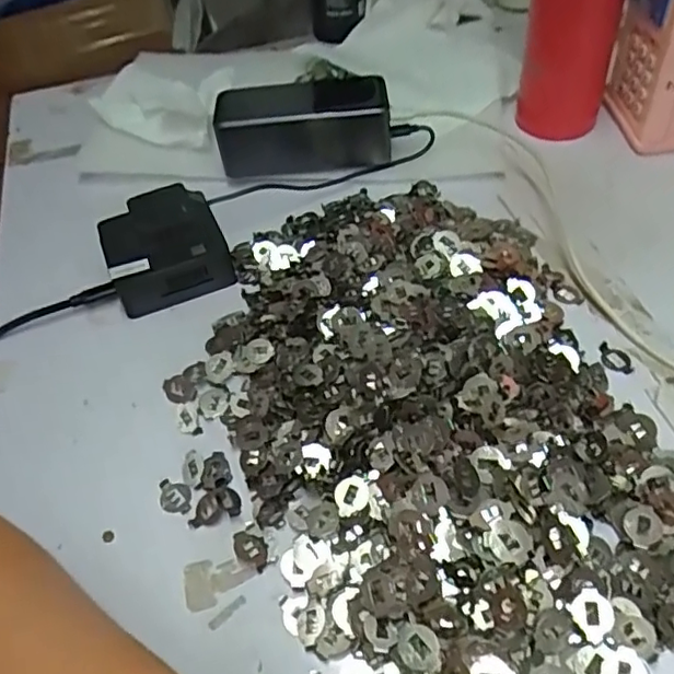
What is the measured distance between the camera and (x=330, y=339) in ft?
1.234

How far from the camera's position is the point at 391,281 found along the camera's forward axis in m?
0.396

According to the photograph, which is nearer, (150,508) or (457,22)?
(150,508)

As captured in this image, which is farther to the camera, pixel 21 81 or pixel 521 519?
pixel 21 81

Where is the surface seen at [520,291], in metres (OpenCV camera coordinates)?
(0.115, -0.029, 0.405)

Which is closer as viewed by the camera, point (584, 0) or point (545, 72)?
point (584, 0)

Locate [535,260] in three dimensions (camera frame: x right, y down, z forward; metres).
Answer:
(0.132, -0.051, 0.429)

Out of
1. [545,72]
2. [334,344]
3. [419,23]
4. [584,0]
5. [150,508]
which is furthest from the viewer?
[419,23]

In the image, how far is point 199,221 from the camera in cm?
42.5

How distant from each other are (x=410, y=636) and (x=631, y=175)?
0.379m

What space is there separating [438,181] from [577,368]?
0.633 ft

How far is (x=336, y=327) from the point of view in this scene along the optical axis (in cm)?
37.7

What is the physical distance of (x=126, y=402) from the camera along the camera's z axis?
15.02 inches

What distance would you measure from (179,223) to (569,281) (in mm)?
258

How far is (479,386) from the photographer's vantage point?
0.336 metres

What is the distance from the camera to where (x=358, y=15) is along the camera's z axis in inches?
26.56

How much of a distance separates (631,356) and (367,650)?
227 mm

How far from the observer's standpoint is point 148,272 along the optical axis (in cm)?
41.3

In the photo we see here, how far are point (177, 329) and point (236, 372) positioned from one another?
6.1 centimetres

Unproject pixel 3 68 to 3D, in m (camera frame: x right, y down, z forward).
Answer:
(-0.336, -0.271, 0.649)

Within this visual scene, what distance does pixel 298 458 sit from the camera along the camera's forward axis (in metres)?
0.343

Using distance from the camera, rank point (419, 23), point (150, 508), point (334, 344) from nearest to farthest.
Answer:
point (150, 508) → point (334, 344) → point (419, 23)

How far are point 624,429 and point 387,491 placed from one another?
0.130 meters
